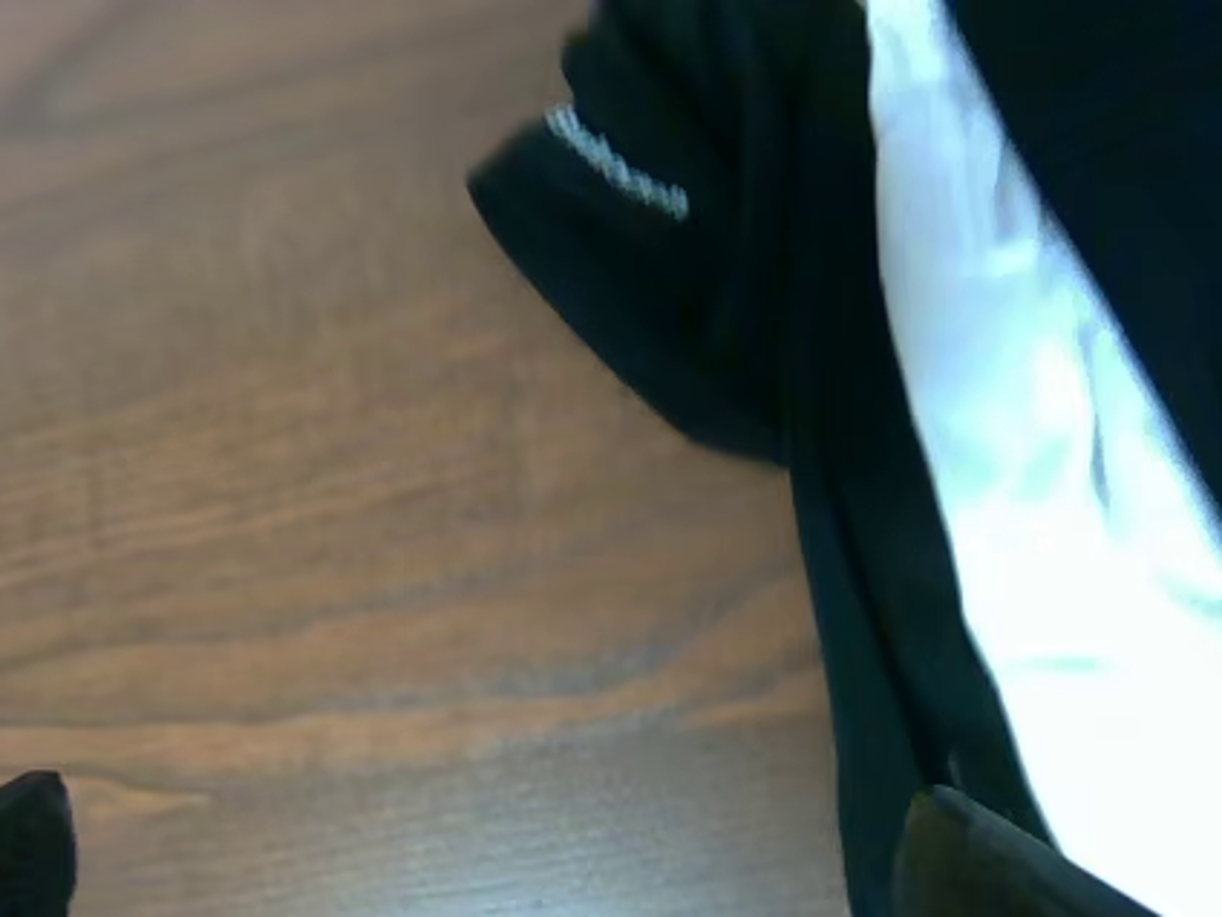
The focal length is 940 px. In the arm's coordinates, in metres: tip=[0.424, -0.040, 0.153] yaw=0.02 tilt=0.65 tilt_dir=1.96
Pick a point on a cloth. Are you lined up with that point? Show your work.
Cloth: at (1145, 661)
Going straight down, the gripper lands at: (650, 749)
Gap right in the picture ≈ 0.110 m
Gap up in the picture ≈ 0.023 m
Picture right, in the arm's axes = (cos(yaw), sin(yaw)) = (cos(0.02), sin(0.02)) = (1.000, 0.020)
Picture up, in the arm's axes = (-sin(yaw), cos(yaw)) = (-0.020, 1.000)
Move = gap right × picture right + gap up × picture up = 0.110 × (1.000, 0.020) + 0.023 × (-0.020, 1.000) = (0.110, 0.025) m
Goal = tip + move = (0.424, -0.040) + (0.110, 0.025) = (0.534, -0.015) m
Distance to move = √(0.110² + 0.025²) = 0.113 m
Lined up (within 0.02 m)? 0.113 ≥ 0.02, so no
